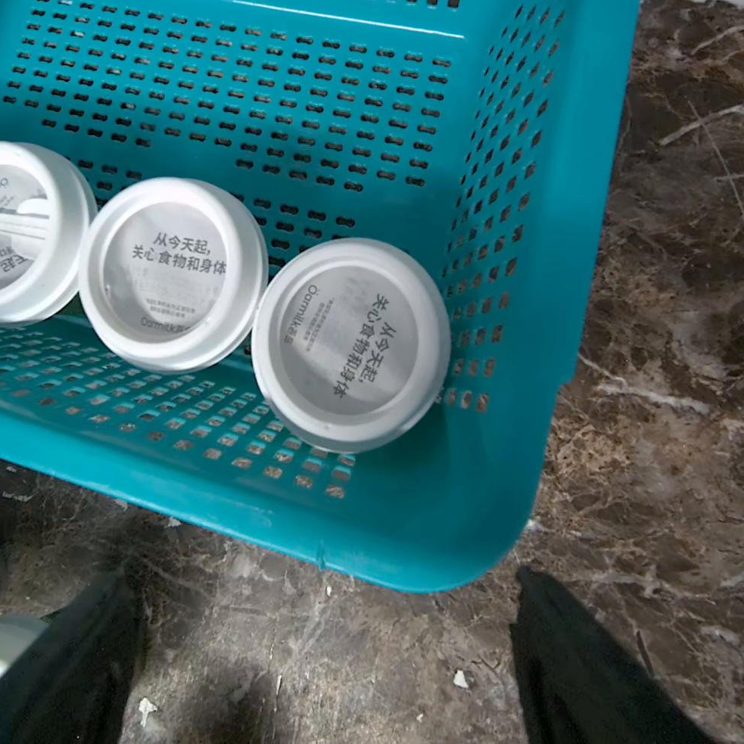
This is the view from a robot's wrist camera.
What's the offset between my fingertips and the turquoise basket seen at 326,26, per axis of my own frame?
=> Move 3 millimetres to the right, 89 millimetres up and 252 millimetres forward.
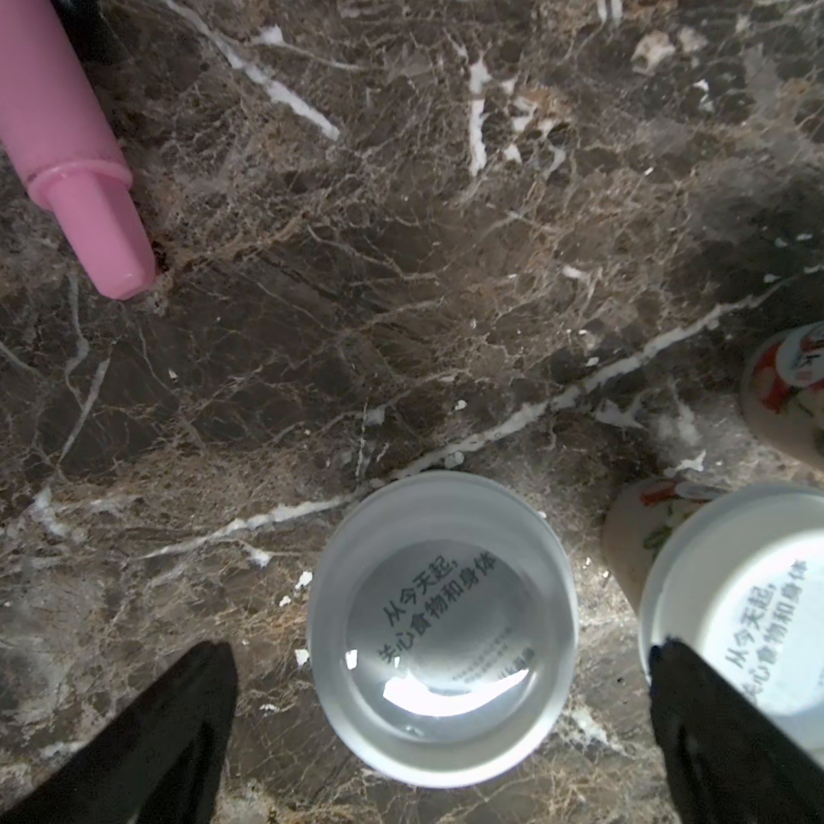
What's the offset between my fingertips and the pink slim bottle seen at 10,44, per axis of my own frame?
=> Move 136 millimetres to the left, 116 millimetres up and 115 millimetres forward.
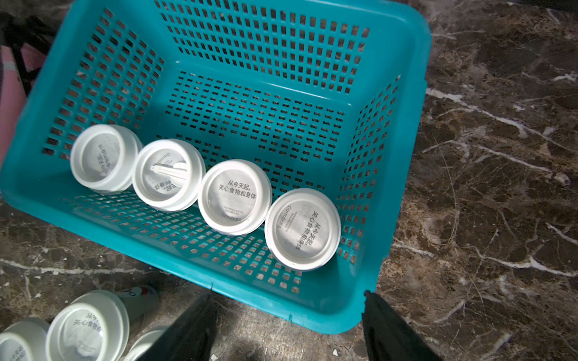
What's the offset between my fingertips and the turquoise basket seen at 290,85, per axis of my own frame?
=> Move 3 millimetres to the right, 77 millimetres up and 245 millimetres forward.
